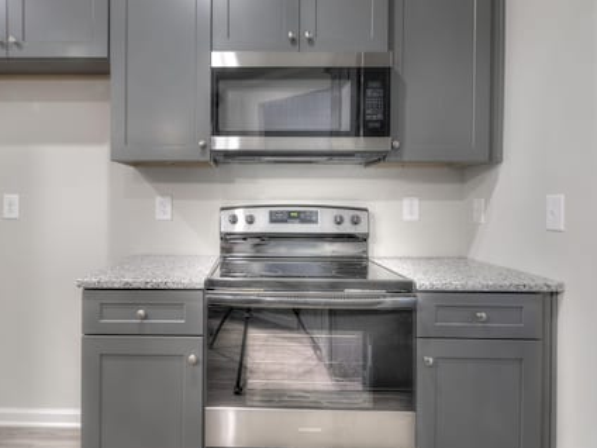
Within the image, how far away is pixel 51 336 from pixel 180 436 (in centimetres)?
108

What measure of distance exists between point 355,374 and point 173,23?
1611mm

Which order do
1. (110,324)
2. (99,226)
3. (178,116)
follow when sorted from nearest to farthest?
(110,324) < (178,116) < (99,226)

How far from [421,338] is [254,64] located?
1252 mm

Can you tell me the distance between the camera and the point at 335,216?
234 centimetres

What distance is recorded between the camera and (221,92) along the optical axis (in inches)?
74.8

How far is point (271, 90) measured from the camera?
1.92 m

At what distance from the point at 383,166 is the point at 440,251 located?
20.7 inches

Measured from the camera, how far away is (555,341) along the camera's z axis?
178 cm

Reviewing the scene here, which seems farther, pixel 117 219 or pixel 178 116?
pixel 117 219

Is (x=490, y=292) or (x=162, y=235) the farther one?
(x=162, y=235)

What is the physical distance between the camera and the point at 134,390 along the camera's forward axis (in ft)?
5.37

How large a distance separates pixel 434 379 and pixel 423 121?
3.47 feet

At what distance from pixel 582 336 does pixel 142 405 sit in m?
1.53

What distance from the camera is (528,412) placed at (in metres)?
1.77

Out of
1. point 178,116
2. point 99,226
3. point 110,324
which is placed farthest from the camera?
point 99,226

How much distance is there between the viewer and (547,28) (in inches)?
71.4

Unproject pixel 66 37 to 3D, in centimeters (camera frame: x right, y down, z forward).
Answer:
(-101, -82, 187)

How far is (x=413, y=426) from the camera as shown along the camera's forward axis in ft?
5.78

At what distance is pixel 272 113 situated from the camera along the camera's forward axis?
6.31 ft

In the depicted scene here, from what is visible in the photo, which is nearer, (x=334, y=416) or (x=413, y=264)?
(x=334, y=416)

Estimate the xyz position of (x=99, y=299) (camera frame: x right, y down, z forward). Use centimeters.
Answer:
(-73, 28, 162)

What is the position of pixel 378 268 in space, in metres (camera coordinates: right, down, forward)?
(0.34, 0.19, 2.08)
